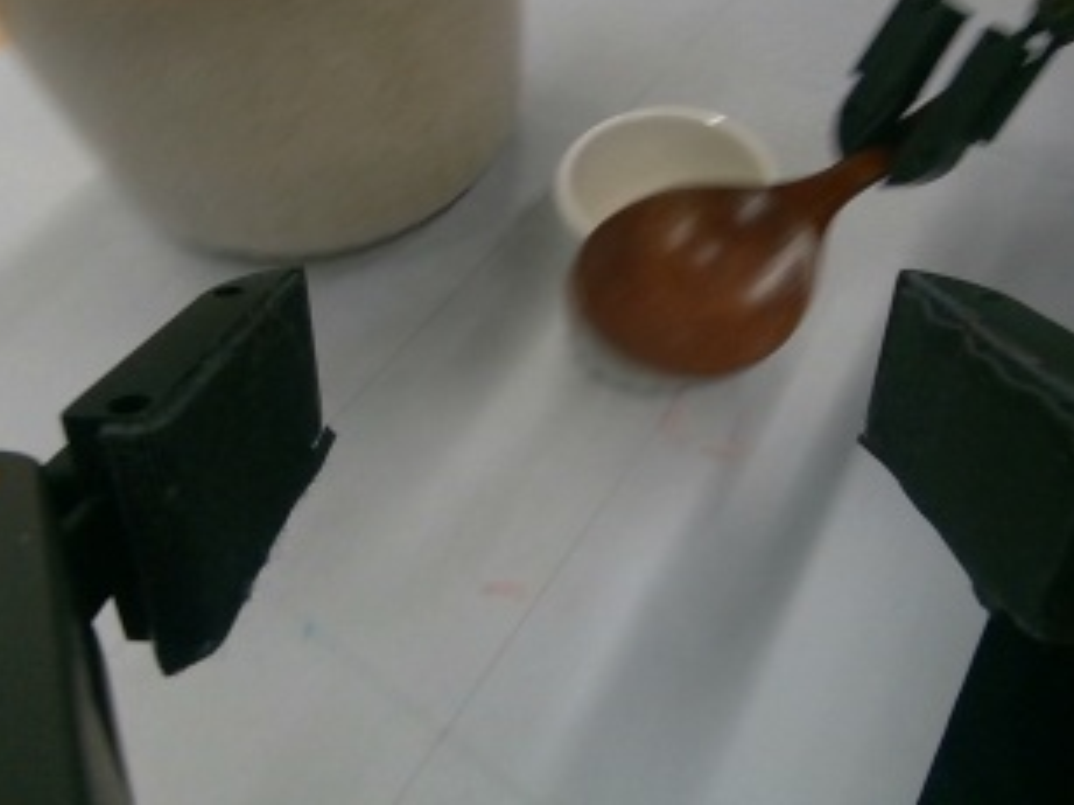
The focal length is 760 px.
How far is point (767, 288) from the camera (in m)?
0.171
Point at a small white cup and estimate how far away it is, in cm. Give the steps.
Position in the image: (666, 148)
Edge pixels: (555, 190), (746, 133)
Size in pixels = √((746 − 555)² + (190 − 133)²) = 199 px
Actual size ≈ 6.0 cm
Depth = focal length × actual size / size in pixels = 760 × 6.0 / 199 = 22.9 cm
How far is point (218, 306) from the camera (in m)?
0.090
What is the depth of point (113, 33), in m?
0.193
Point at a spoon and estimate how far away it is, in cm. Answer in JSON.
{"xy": [697, 264], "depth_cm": 17.1}
